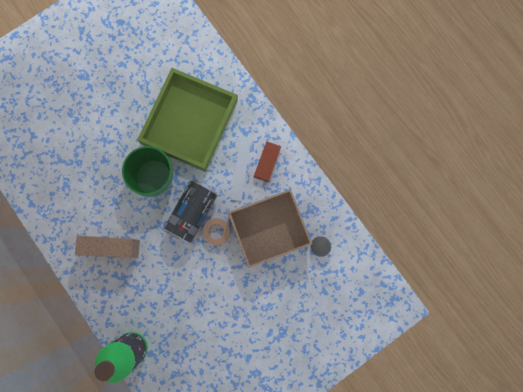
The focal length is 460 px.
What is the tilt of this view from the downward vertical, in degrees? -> about 8°
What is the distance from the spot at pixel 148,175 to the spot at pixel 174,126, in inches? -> about 5 inches
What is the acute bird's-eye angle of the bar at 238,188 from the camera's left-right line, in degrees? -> about 82°
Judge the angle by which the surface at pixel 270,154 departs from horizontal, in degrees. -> about 0°
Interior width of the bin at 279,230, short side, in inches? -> about 4 inches
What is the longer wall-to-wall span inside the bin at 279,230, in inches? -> about 5 inches
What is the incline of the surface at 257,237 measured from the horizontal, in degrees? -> about 0°
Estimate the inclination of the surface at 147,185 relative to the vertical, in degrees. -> about 90°
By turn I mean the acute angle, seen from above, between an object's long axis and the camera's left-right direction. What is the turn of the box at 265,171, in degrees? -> about 70°
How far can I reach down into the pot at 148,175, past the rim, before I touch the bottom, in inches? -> about 3 inches
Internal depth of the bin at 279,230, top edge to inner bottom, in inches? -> about 3 inches
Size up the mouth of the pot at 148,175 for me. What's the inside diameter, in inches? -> about 4 inches
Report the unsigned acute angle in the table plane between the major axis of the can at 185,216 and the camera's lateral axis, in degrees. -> about 62°
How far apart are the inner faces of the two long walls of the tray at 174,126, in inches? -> about 5 inches
